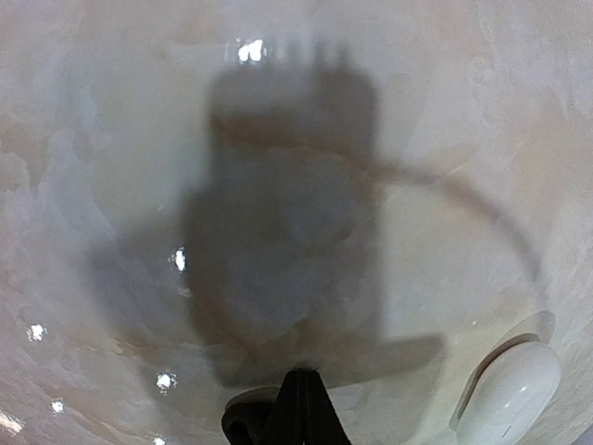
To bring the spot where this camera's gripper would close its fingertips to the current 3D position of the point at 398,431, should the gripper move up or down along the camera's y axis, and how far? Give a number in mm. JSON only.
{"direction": "down", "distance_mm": 41}

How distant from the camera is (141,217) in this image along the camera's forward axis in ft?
0.23

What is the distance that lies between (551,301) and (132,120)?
151mm

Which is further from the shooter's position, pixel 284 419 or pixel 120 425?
pixel 120 425

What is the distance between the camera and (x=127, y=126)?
2.40 inches

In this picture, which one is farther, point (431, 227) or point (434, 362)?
point (434, 362)

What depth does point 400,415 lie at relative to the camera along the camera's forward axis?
0.11m

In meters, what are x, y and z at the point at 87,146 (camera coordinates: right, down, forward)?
(-0.049, -0.017, 0.061)

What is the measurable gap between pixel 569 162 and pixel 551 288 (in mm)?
49

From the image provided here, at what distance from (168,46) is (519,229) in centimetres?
10.5

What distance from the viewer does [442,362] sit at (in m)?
0.10

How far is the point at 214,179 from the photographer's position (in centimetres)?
6.7

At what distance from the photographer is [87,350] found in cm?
8.4

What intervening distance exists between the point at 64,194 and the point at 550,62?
0.14m

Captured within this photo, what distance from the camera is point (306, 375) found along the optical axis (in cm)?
8.6

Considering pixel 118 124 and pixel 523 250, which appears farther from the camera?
pixel 523 250

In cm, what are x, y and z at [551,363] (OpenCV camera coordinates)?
(9.8, 5.5, 8.6)

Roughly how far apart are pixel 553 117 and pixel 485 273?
5.2 centimetres

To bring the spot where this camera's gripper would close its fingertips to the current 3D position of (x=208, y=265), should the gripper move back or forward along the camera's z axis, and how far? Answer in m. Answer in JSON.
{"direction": "back", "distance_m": 0.018}

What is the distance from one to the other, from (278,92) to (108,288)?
68 millimetres

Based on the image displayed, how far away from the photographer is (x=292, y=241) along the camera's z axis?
75mm

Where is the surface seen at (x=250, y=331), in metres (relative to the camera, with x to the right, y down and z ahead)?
(-0.013, 0.031, 0.084)

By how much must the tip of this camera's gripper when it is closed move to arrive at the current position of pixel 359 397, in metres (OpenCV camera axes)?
(0.021, 0.010, 0.007)

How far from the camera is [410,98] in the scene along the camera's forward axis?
0.210 ft

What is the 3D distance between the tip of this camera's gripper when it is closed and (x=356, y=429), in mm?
43
